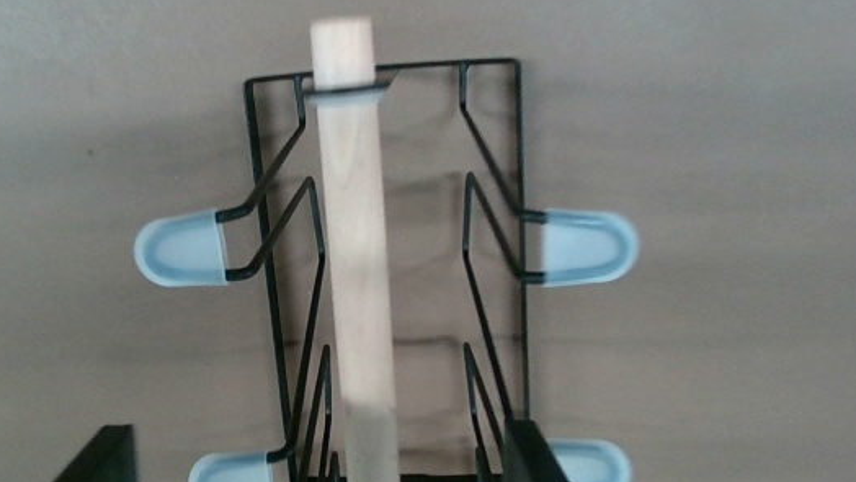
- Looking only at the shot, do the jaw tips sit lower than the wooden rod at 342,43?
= yes
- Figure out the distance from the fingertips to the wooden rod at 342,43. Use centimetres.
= 9.9
